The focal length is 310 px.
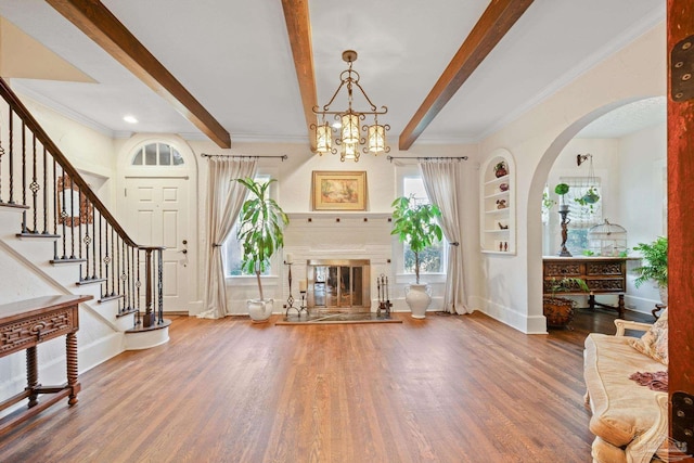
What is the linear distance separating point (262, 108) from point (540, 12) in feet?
9.61

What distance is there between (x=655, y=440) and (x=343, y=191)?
422 cm

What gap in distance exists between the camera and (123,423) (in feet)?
6.62

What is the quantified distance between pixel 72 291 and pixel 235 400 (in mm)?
1704

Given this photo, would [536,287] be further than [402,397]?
Yes

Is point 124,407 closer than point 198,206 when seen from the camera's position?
Yes

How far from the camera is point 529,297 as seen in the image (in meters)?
3.83

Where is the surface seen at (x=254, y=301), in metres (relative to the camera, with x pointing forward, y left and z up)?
(4.47, 1.33, -1.01)

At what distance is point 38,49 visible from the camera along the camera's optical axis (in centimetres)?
280

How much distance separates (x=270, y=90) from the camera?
134 inches

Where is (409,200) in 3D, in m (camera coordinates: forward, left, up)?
(4.93, -0.99, 0.50)

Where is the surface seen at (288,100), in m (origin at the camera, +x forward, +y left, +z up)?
(3.64, 0.68, 1.53)

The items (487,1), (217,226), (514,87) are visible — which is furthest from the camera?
(217,226)

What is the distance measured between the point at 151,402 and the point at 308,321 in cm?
227

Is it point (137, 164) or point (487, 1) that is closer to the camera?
point (487, 1)

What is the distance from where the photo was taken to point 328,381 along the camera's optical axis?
257 centimetres

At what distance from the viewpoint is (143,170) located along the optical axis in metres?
4.75

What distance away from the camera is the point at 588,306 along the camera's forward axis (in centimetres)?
506

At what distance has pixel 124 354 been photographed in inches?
126

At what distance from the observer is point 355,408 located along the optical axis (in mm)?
2166

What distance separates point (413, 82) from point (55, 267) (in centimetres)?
362

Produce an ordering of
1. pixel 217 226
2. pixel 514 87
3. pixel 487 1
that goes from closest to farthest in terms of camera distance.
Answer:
pixel 487 1 → pixel 514 87 → pixel 217 226

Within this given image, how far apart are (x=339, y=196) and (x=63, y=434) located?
12.7 feet
